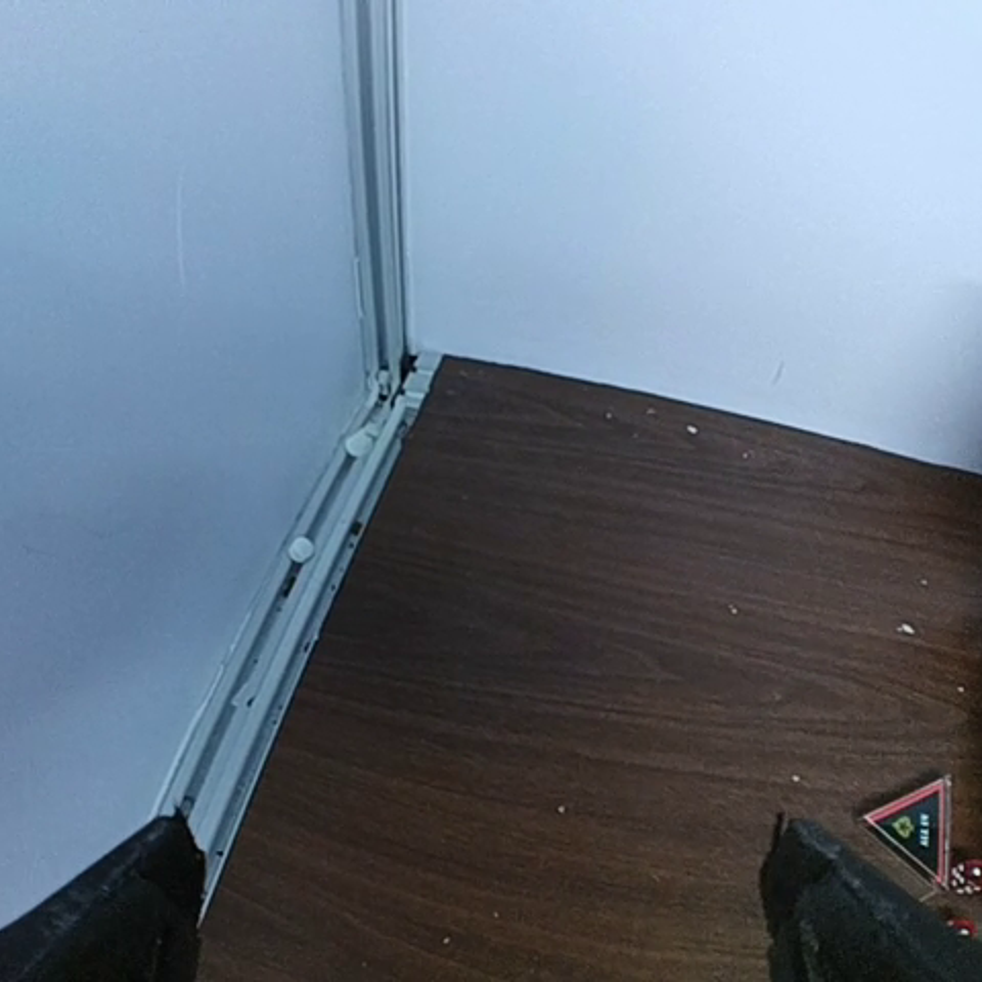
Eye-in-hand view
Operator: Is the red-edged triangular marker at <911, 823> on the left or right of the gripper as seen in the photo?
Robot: right
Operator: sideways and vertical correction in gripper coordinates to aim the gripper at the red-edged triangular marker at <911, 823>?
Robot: 23.7 cm to the right, 19.4 cm down
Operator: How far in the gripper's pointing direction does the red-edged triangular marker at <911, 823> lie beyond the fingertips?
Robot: 14.3 cm
